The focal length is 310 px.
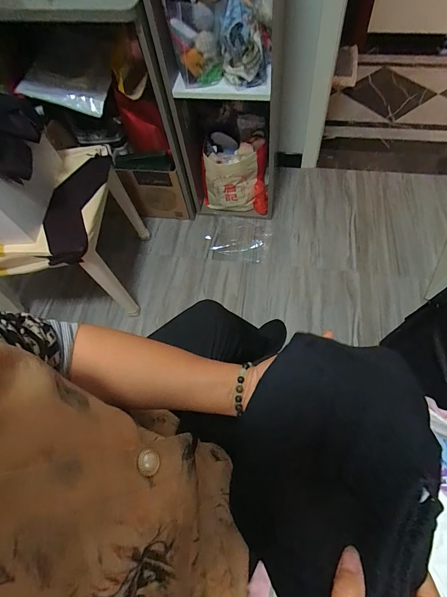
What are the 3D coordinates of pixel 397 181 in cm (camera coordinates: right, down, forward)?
(86.0, -57.6, 148.2)

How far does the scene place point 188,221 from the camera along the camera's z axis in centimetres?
151.7

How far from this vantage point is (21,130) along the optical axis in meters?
0.865

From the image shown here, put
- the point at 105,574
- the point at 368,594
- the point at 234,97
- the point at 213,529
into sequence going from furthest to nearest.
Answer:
the point at 234,97 → the point at 213,529 → the point at 368,594 → the point at 105,574

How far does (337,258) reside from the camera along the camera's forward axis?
1.282m

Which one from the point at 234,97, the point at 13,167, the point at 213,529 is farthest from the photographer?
the point at 234,97

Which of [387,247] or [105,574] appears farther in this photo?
[387,247]

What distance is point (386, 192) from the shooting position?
57.76 inches

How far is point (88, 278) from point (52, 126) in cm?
65.8

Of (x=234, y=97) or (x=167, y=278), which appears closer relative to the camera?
(x=234, y=97)

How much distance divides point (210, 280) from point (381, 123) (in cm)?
137.7

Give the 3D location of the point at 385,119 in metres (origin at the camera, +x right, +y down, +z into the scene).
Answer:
(0.928, -1.017, 1.733)

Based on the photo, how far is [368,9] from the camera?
1.974 m

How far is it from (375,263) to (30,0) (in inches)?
54.55

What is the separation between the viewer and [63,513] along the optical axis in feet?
0.627

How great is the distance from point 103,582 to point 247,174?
4.190 feet

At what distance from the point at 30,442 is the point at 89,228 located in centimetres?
80.6

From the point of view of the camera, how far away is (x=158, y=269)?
1.368m

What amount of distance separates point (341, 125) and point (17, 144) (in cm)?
155.9

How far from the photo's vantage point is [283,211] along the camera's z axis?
4.688 feet

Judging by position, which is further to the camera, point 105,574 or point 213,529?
point 213,529

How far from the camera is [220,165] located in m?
1.233

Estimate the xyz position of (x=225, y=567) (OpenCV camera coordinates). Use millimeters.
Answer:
(3, 305, 346)
